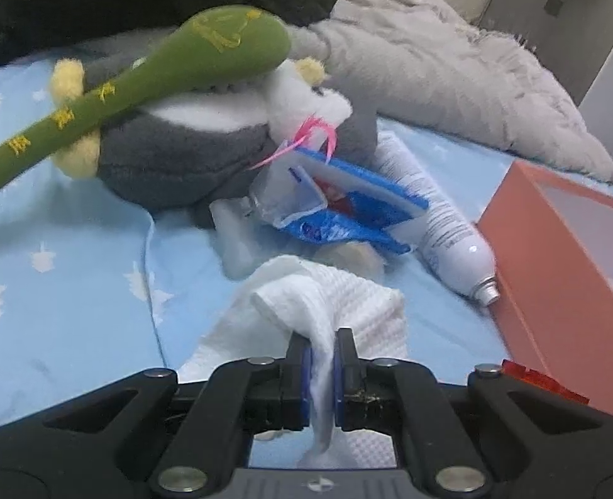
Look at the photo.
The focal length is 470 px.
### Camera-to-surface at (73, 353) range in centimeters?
25.7 centimetres

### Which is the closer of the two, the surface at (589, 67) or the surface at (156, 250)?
the surface at (156, 250)

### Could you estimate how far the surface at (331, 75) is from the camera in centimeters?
61.7 centimetres

